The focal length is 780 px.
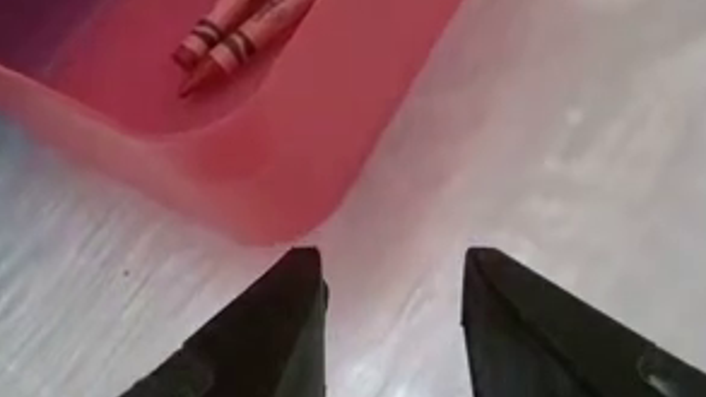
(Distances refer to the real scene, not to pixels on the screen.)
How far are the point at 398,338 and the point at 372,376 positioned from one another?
11 millimetres

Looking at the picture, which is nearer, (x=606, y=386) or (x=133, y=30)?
(x=606, y=386)

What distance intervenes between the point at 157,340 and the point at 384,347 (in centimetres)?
5.6

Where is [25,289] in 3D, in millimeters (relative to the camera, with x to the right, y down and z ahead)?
(-88, 24, 206)

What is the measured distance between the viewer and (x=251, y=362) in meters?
0.073

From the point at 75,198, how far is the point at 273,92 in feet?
0.330

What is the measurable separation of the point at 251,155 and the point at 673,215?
0.099 meters

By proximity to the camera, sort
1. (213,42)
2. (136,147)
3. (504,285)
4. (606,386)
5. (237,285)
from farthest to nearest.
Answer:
(213,42) > (237,285) > (136,147) > (504,285) > (606,386)

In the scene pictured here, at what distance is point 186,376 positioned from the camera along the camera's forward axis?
7.0 centimetres

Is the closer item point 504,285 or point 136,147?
point 504,285

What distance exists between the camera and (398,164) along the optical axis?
0.202 m

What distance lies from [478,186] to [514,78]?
3.4 cm

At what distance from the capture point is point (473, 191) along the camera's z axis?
0.195 metres

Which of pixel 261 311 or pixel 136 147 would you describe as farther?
pixel 136 147

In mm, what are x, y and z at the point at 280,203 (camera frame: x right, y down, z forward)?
(-16, 1, 175)

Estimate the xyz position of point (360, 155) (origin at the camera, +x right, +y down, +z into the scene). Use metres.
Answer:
(0.001, -0.011, 0.197)

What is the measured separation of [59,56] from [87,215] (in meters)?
0.060

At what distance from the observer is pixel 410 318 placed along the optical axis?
0.183 meters

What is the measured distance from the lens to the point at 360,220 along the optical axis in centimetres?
19.6

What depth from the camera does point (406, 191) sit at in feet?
0.650

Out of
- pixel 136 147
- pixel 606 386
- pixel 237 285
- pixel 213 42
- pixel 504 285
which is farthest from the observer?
pixel 213 42

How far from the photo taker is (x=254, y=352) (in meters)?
0.075

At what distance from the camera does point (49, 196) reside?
0.219 m
